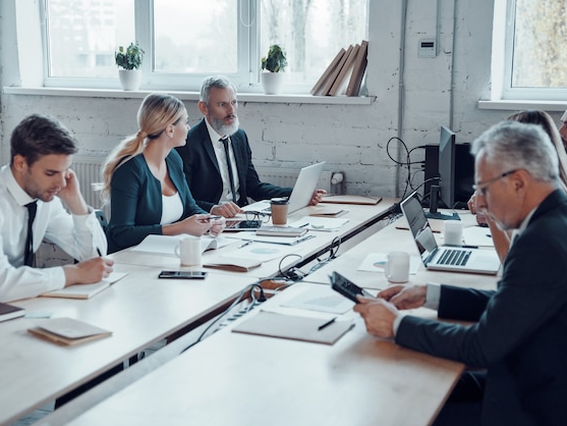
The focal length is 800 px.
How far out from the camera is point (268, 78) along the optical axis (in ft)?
16.1

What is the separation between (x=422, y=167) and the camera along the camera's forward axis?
4.70 m

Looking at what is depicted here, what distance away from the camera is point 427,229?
3142 millimetres

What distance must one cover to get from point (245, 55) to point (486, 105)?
1582mm

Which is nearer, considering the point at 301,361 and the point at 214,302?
the point at 301,361

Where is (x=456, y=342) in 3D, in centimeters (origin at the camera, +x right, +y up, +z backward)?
(41, -30, -189)

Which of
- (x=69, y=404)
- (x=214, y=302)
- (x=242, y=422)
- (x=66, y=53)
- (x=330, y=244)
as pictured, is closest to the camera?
(x=242, y=422)

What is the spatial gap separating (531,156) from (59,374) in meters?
1.19

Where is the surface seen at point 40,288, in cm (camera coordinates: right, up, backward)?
(-73, -23, -240)

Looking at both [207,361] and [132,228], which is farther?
[132,228]

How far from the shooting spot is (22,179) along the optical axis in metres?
2.64

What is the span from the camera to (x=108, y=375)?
8.12 ft

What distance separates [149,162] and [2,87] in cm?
232

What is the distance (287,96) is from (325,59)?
0.39 meters

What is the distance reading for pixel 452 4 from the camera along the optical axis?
4486mm

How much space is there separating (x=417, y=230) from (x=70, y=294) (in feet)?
4.32

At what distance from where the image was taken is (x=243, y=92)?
17.0 ft

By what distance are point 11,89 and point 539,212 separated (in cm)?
440

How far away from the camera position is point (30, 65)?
217 inches

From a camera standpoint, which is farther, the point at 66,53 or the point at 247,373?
the point at 66,53

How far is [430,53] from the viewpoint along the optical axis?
14.9ft

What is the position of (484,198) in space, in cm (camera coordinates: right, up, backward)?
(49, 4, -198)

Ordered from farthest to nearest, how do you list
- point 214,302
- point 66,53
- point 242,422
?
point 66,53
point 214,302
point 242,422
